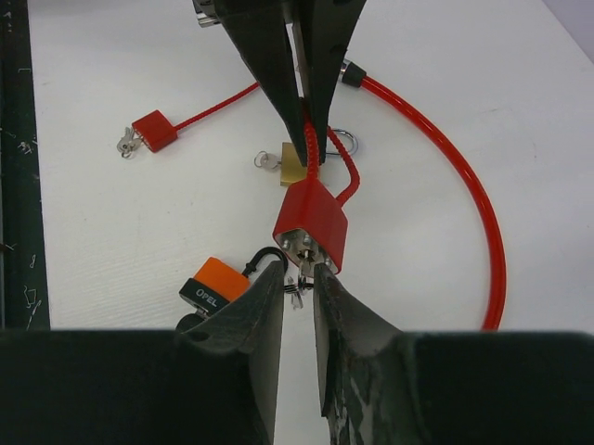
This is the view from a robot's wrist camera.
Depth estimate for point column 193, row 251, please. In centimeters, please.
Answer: 33.1 centimeters
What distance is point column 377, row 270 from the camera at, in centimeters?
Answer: 34.3 centimeters
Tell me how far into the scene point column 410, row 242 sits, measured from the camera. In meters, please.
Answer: 0.359 meters
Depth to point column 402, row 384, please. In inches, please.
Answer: 1.3 inches
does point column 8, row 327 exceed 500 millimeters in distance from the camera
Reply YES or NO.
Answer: NO
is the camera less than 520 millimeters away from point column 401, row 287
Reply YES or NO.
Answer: YES
